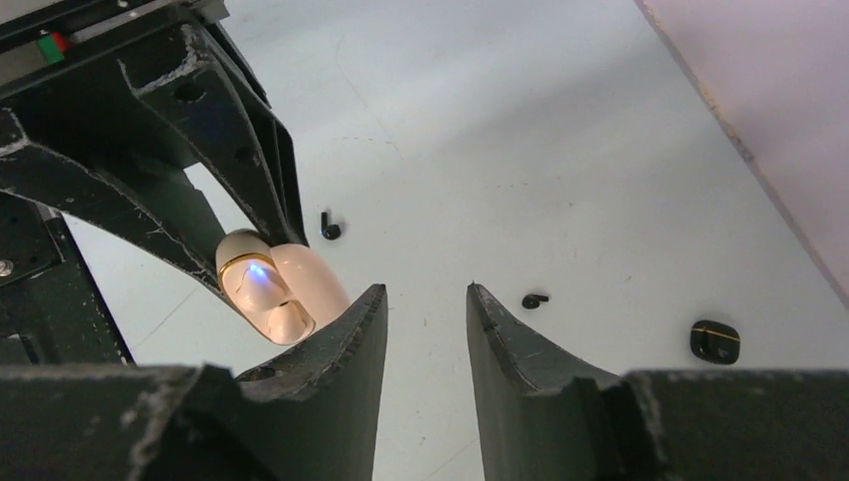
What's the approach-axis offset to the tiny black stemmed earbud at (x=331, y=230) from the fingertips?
7.7 in forward.
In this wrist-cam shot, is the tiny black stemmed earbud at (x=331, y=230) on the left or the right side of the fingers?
Should be left.
